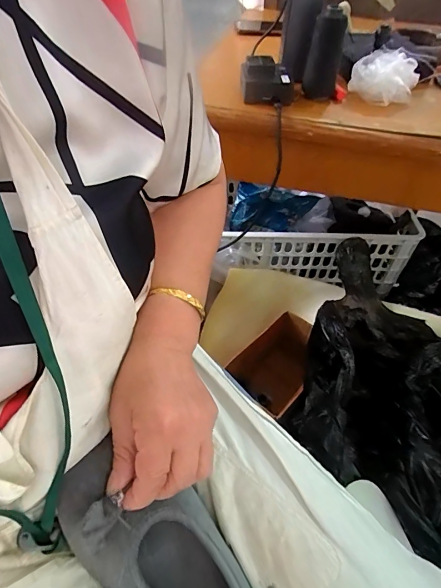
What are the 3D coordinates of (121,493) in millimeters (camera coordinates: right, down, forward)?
(-75, 152, 285)

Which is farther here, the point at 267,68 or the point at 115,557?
the point at 267,68

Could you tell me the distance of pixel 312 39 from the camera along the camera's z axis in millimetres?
536

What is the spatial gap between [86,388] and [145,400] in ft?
0.141

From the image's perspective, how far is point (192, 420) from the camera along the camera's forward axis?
0.274 meters

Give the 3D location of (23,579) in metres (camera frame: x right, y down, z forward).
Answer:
(-0.149, 0.216, 0.283)

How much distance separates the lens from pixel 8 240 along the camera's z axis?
18.1 cm

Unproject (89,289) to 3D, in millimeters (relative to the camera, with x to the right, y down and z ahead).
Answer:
(-77, -2, 218)

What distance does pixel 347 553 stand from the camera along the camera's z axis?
29.5 centimetres

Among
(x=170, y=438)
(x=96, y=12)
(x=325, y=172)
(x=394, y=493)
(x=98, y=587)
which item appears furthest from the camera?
(x=325, y=172)

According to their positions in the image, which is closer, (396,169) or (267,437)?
(267,437)

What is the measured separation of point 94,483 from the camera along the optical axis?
11.54 inches

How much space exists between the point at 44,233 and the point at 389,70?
1.905ft

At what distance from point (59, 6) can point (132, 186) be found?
0.089 meters

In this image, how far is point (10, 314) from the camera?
0.656 feet

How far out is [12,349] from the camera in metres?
0.210

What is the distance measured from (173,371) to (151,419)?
4.4 cm

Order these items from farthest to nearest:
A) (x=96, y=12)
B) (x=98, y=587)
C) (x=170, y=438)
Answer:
1. (x=98, y=587)
2. (x=170, y=438)
3. (x=96, y=12)

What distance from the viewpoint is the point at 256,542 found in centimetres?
30.9

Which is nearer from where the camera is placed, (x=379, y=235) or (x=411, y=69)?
(x=411, y=69)

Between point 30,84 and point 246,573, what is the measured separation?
14.34 inches

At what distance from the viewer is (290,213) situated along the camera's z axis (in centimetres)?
90.7

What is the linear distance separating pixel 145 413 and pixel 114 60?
0.718 ft
